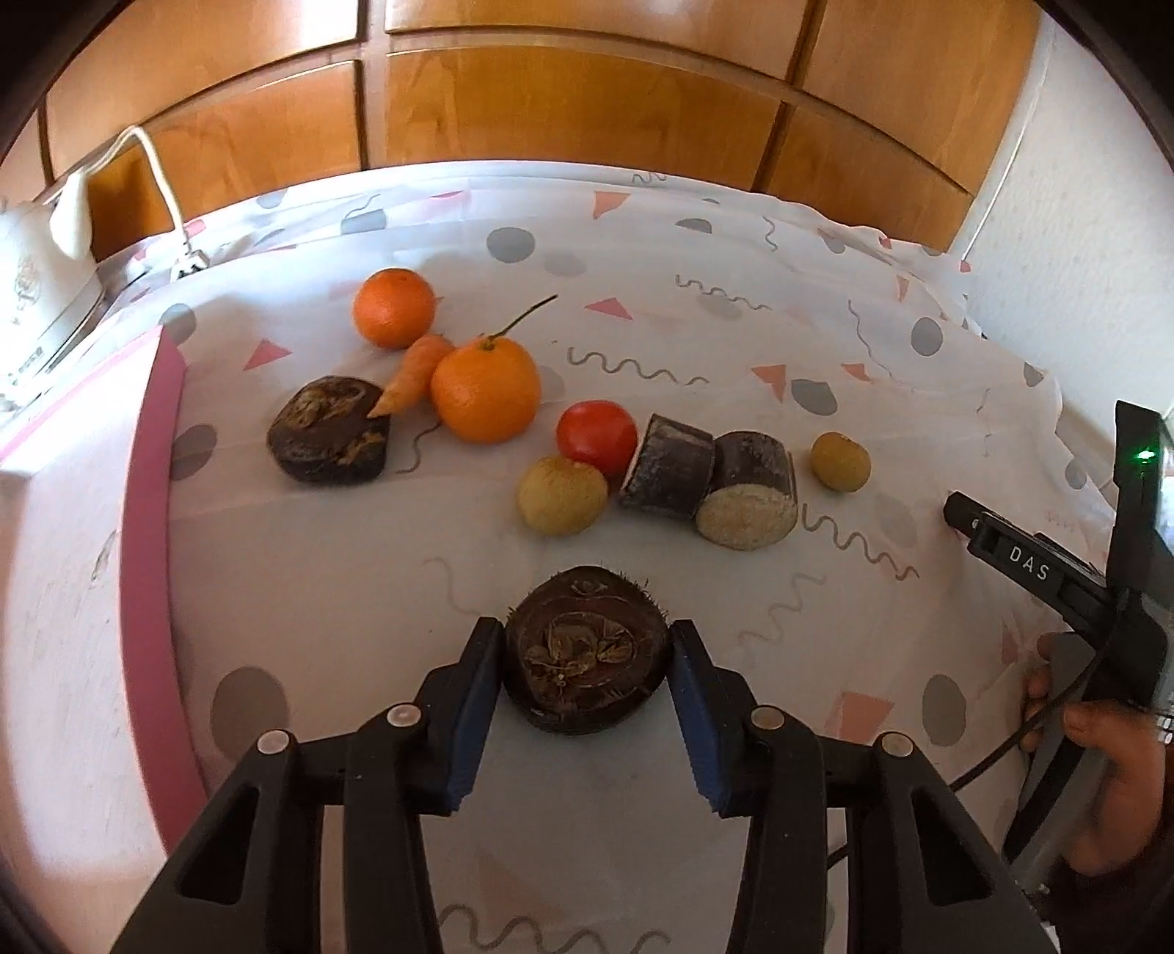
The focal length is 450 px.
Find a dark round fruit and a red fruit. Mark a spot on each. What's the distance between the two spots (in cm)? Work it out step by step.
Dark round fruit: pixel (588, 643), depth ≈ 10.5 cm
Red fruit: pixel (596, 432), depth ≈ 15.1 cm
Gap across the image ≈ 5.8 cm
Depth gap = 15.1 − 10.5 = 4.6 cm
Straight-line distance = √(gap across the image² + depth gap²) = √(5.8² + 4.6²) = 7.4 cm
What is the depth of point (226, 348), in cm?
17.3
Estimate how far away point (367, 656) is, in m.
0.116
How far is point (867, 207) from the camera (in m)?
0.377
